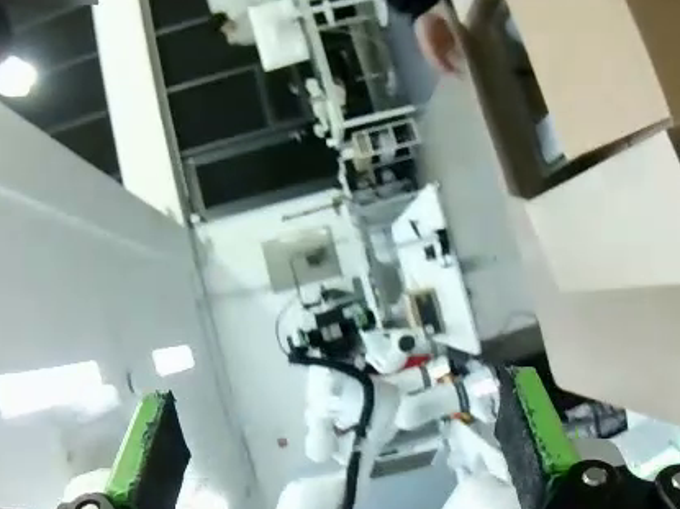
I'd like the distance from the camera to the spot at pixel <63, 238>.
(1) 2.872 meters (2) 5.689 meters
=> 1
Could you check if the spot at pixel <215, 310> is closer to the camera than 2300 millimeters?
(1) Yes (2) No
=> 2
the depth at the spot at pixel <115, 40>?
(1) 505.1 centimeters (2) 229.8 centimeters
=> 1
